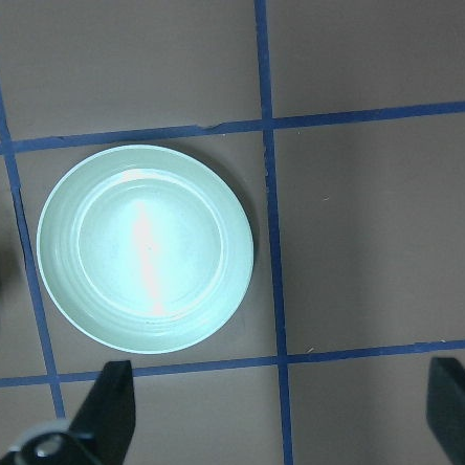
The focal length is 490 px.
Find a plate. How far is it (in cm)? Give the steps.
Position in the image: (145, 240)
Edges: (37, 249), (252, 249)
Size in pixels = 252 − 37 = 215 px
Actual size ≈ 19.7 cm
Depth = focal length × actual size / size in pixels = 490 × 19.7 / 215 = 44.9 cm
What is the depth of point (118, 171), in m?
0.441
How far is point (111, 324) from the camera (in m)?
0.476
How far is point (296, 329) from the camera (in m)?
0.498
